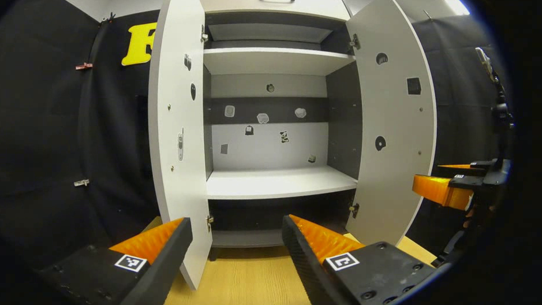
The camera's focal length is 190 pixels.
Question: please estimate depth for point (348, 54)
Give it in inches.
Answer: It's 20.1 in away.

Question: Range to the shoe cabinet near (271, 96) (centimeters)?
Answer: 75.4 cm from the camera.

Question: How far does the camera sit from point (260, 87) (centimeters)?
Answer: I'd estimate 74.0 cm.

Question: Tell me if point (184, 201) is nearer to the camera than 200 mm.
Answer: no

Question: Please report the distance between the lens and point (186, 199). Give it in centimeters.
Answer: Somewhere near 31.7 cm.

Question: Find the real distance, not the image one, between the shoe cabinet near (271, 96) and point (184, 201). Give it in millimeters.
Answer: Around 608 mm, point to point.

